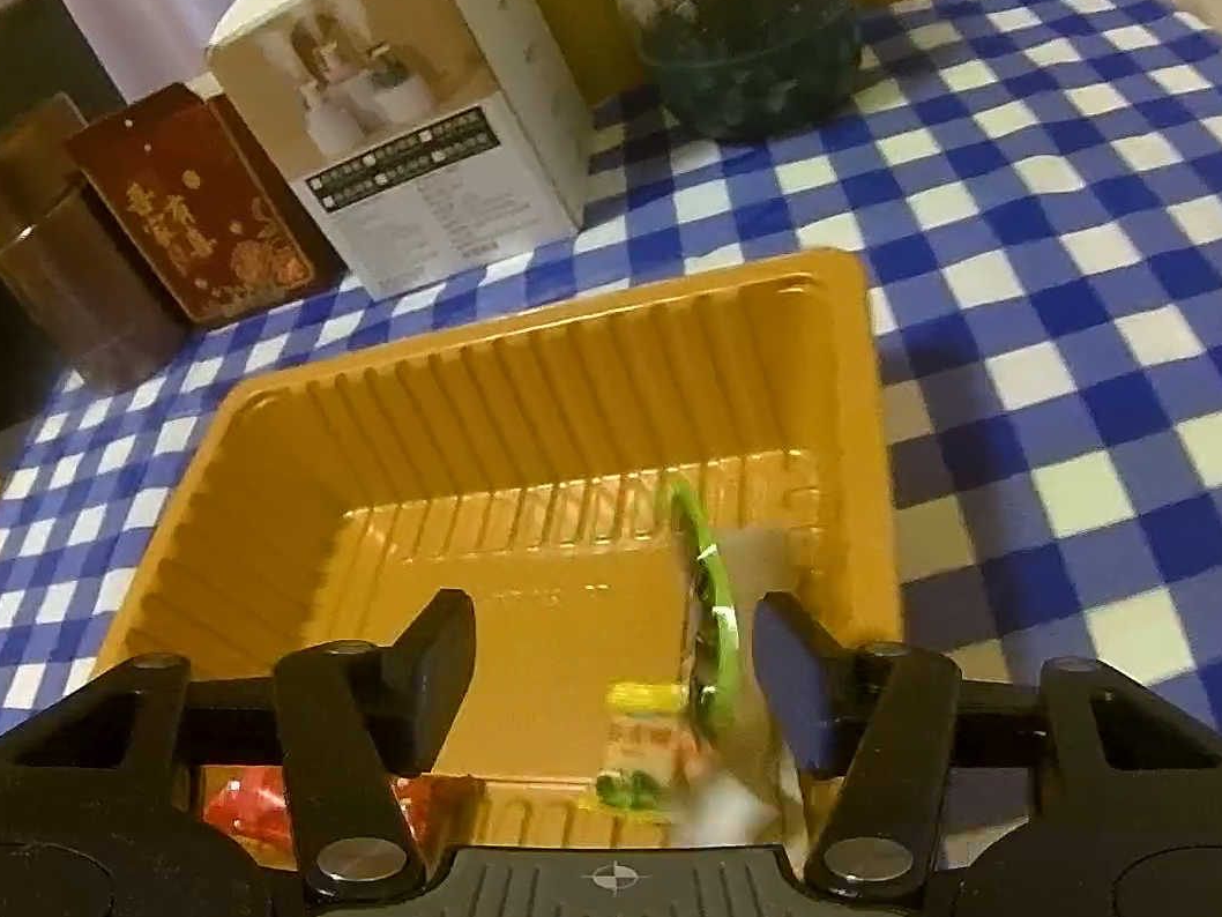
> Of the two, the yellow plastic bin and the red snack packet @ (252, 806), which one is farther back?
the yellow plastic bin
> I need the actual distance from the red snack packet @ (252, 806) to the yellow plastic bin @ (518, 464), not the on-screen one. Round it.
17 centimetres
